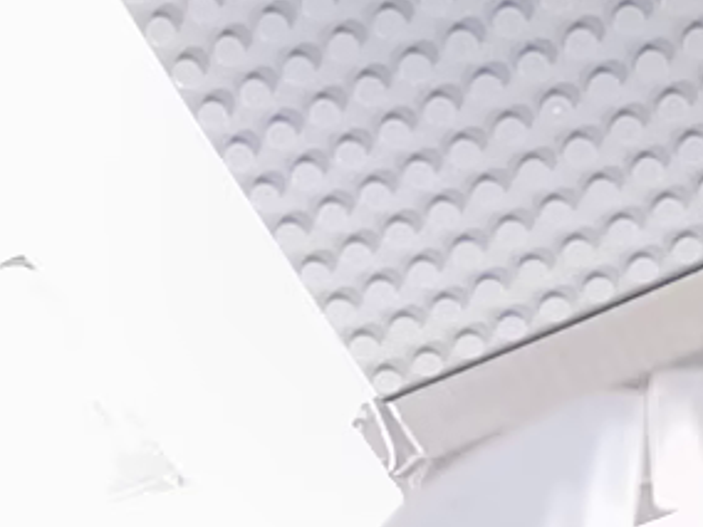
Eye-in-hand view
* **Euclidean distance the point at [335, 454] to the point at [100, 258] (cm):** 6
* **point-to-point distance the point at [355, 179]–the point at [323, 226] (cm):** 1
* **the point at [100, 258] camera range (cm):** 23
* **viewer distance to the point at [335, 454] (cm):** 25
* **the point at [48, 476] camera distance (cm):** 26
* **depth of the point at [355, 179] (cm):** 22
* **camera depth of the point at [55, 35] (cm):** 21
